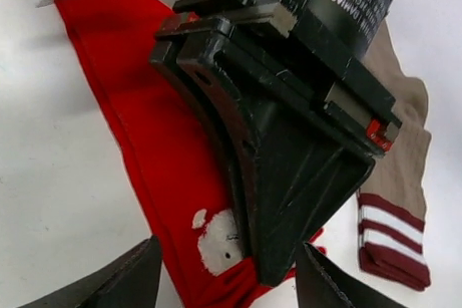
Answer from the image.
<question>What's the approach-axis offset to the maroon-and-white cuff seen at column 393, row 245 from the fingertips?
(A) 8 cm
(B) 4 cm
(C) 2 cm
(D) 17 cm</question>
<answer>(A) 8 cm</answer>
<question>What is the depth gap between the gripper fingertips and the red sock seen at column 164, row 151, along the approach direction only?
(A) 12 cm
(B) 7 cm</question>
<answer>(B) 7 cm</answer>
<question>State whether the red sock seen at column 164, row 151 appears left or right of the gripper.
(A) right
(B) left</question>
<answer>(B) left</answer>
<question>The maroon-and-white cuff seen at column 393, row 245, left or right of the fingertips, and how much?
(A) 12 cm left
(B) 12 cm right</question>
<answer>(B) 12 cm right</answer>
